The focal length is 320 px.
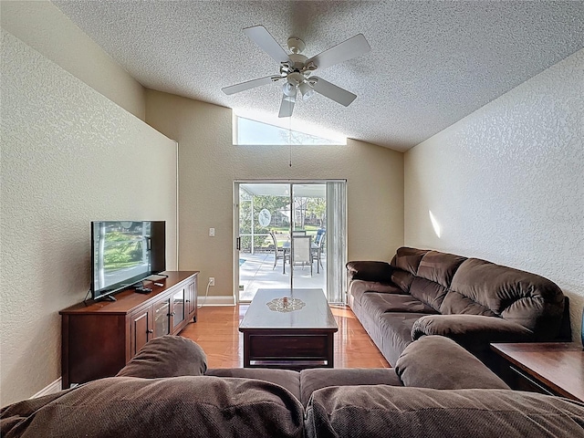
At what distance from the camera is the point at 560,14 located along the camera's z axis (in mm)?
1794

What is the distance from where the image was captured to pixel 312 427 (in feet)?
2.22

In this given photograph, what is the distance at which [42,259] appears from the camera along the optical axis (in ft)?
7.61

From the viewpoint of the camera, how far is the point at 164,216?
15.1 ft

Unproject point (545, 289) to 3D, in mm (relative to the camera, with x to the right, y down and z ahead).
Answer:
(1658, 463, 2082)

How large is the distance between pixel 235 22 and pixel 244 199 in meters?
2.89

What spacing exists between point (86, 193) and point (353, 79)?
8.86 feet

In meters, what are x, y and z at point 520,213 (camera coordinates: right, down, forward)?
(1.84, -0.04, 2.56)

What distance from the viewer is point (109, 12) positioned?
2.98 metres

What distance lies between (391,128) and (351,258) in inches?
82.6

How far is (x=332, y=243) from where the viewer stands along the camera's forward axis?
17.0ft

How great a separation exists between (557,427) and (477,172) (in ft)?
9.95

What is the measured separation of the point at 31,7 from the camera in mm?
2852

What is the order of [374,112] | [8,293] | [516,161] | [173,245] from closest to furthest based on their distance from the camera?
[8,293] → [516,161] → [374,112] → [173,245]

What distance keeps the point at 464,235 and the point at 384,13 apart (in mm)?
2393

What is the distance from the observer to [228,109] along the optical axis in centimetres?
504

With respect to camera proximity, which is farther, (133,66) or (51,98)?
(133,66)

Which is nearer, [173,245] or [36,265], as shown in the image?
[36,265]

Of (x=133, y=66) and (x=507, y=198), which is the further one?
(x=133, y=66)

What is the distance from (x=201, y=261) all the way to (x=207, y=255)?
0.14 meters

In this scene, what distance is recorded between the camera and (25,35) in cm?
282

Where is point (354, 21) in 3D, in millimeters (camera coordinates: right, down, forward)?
(453, -1430, 2303)

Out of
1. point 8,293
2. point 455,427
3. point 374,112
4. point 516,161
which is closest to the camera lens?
point 455,427
